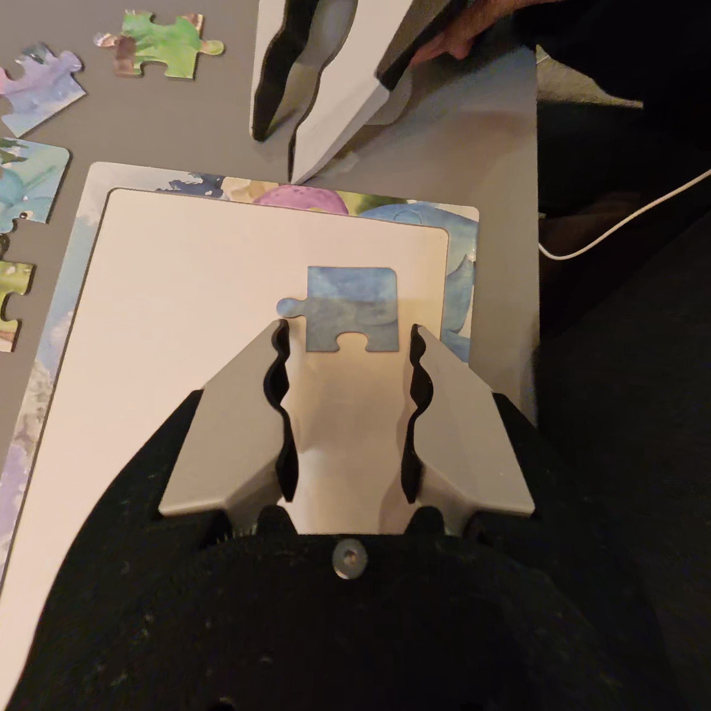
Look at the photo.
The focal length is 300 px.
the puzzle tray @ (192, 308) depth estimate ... 155 mm
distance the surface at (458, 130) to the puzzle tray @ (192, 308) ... 180 mm
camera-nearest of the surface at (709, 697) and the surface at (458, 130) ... the surface at (709, 697)
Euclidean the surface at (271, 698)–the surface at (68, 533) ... 164 mm
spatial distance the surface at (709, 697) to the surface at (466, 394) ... 108 mm
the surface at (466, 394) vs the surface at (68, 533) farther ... the surface at (68, 533)
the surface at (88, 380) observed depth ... 149 mm
